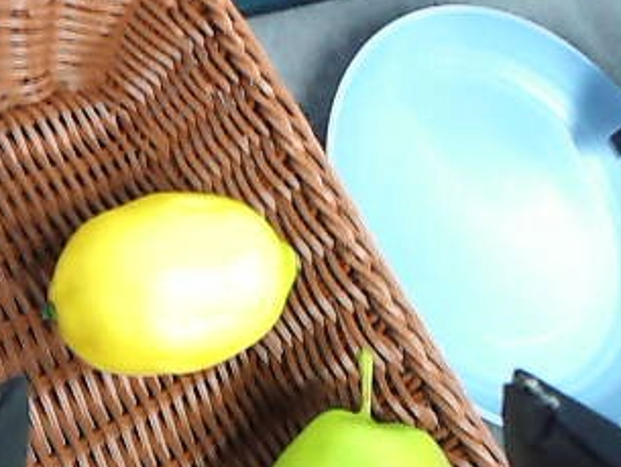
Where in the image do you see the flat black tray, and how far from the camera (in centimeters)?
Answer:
I can't find the flat black tray in this picture.
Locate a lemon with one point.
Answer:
(174, 280)
